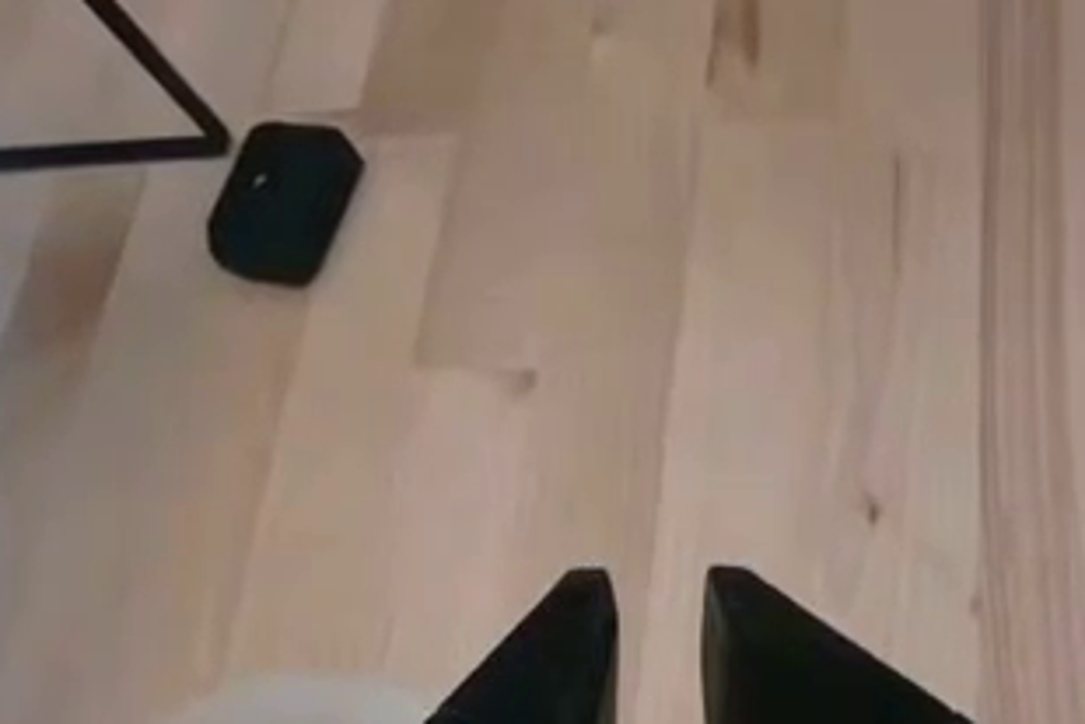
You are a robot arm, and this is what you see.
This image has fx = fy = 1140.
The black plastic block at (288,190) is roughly 4.7 cm across.
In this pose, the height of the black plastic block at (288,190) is 2.6 cm.
